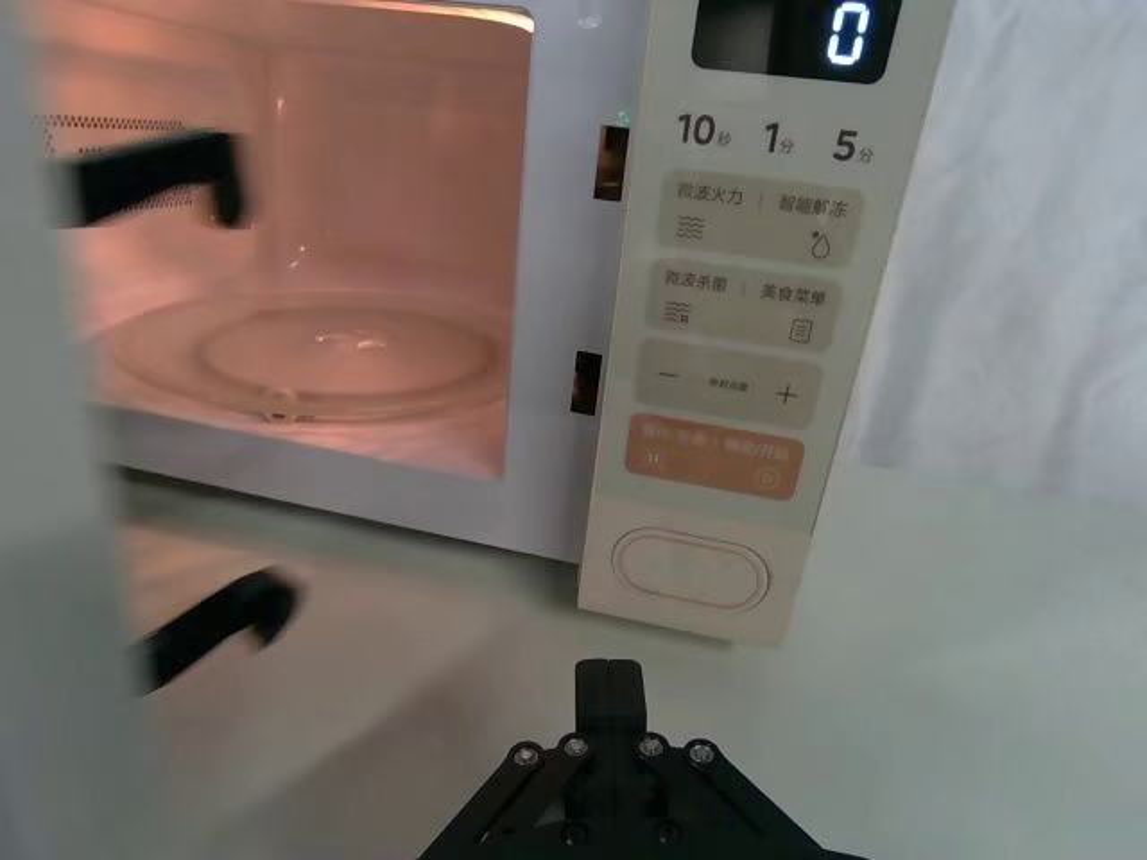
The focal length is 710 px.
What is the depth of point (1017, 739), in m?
0.26
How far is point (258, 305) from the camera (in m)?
0.49
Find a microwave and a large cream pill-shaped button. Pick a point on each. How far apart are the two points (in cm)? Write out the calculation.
Microwave: pixel (534, 300), depth: about 23.9 cm
Large cream pill-shaped button: pixel (703, 572), depth: about 26.2 cm
Gap across the image: about 11.4 cm
Depth gap = 26.2 - 23.9 = 2.3 cm
Straight-line distance = sqrt(gap across the image^2 + depth gap^2) = sqrt(11.4^2 + 2.3^2) = 11.6 cm
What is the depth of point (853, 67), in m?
0.19
